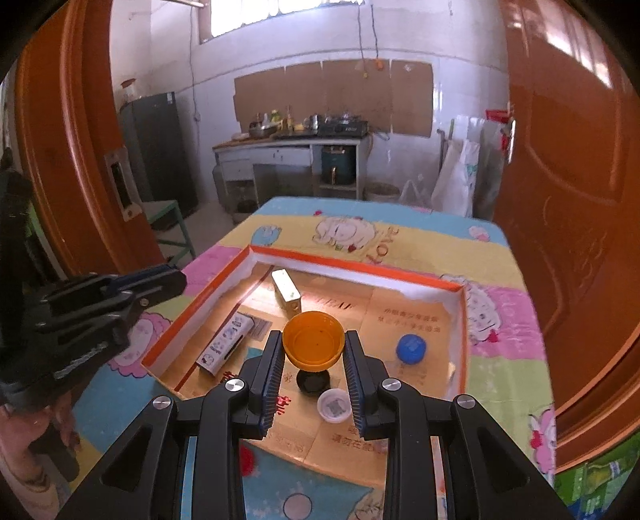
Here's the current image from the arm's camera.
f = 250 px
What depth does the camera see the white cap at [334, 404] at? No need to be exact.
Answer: 19 centimetres
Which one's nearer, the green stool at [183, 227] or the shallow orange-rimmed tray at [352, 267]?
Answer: the shallow orange-rimmed tray
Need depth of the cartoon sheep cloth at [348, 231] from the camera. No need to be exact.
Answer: 42 centimetres
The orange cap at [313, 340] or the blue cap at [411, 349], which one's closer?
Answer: the orange cap
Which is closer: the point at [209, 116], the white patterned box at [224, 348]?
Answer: the white patterned box at [224, 348]
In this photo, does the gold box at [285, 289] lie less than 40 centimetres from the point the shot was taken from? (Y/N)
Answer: Y
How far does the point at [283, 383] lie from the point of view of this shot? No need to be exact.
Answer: 21 centimetres
